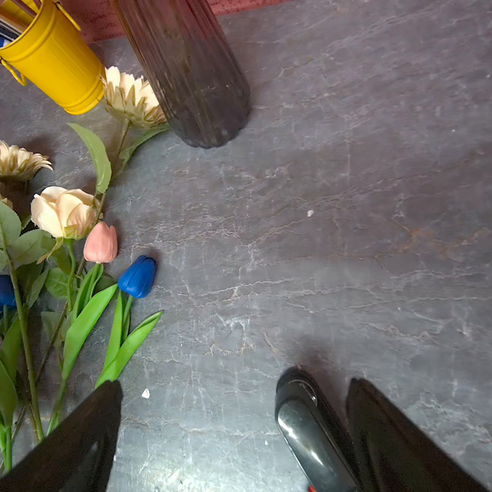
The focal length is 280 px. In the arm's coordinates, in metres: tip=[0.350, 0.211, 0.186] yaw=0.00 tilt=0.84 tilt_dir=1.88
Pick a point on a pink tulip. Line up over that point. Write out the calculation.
Pink tulip: pixel (100, 251)
Going straight down, the gripper lands at: (292, 363)
Gap right in the picture ≈ -0.207 m
Gap up in the picture ≈ 0.106 m
Picture right, in the arm's axes = (cos(yaw), sin(yaw)) = (cos(0.00), sin(0.00)) = (1.000, 0.000)
Picture up, in the arm's axes = (-sin(yaw), cos(yaw)) = (0.000, 1.000)
Move = gap right × picture right + gap up × picture up = -0.207 × (1.000, 0.000) + 0.106 × (0.000, 1.000) = (-0.207, 0.106) m
Target = tip + move = (0.350, 0.211) + (-0.207, 0.106) = (0.143, 0.317) m
Length of the move = √((-0.207)² + 0.106²) = 0.233 m
Lined up to begin with (within 0.02 m)? 0.233 ≥ 0.02, so no
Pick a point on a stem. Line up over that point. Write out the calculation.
Stem: pixel (12, 272)
Going straight down, the gripper lands at: (292, 363)
Gap right in the picture ≈ -0.331 m
Gap up in the picture ≈ 0.089 m
Picture right, in the arm's axes = (cos(yaw), sin(yaw)) = (cos(0.00), sin(0.00)) = (1.000, 0.000)
Picture up, in the arm's axes = (-sin(yaw), cos(yaw)) = (0.000, 1.000)
Move = gap right × picture right + gap up × picture up = -0.331 × (1.000, 0.000) + 0.089 × (0.000, 1.000) = (-0.331, 0.089) m
Target = tip + move = (0.350, 0.211) + (-0.331, 0.089) = (0.019, 0.300) m
Length of the move = √((-0.331)² + 0.089²) = 0.343 m
Lined up to begin with (within 0.02 m)? 0.343 ≥ 0.02, so no
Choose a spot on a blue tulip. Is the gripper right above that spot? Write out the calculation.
Blue tulip: pixel (135, 282)
Going straight down, the gripper lands at: (292, 363)
Gap right in the picture ≈ -0.154 m
Gap up in the picture ≈ 0.070 m
Picture right, in the arm's axes = (cos(yaw), sin(yaw)) = (cos(0.00), sin(0.00)) = (1.000, 0.000)
Picture up, in the arm's axes = (-sin(yaw), cos(yaw)) = (0.000, 1.000)
Move = gap right × picture right + gap up × picture up = -0.154 × (1.000, 0.000) + 0.070 × (0.000, 1.000) = (-0.154, 0.070) m
Target = tip + move = (0.350, 0.211) + (-0.154, 0.070) = (0.196, 0.281) m
Length of the move = √((-0.154)² + 0.070²) = 0.169 m
Lined up (within 0.02 m)? 0.169 ≥ 0.02, so no
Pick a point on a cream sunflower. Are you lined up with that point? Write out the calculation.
Cream sunflower: pixel (7, 162)
Going straight down, the gripper lands at: (292, 363)
Gap right in the picture ≈ -0.364 m
Gap up in the picture ≈ 0.230 m
Picture right, in the arm's axes = (cos(yaw), sin(yaw)) = (cos(0.00), sin(0.00)) = (1.000, 0.000)
Picture up, in the arm's axes = (-sin(yaw), cos(yaw)) = (0.000, 1.000)
Move = gap right × picture right + gap up × picture up = -0.364 × (1.000, 0.000) + 0.230 × (0.000, 1.000) = (-0.364, 0.230) m
Target = tip + move = (0.350, 0.211) + (-0.364, 0.230) = (-0.014, 0.441) m
Length of the move = √((-0.364)² + 0.230²) = 0.431 m
Lined up (within 0.02 m)? 0.431 ≥ 0.02, so no
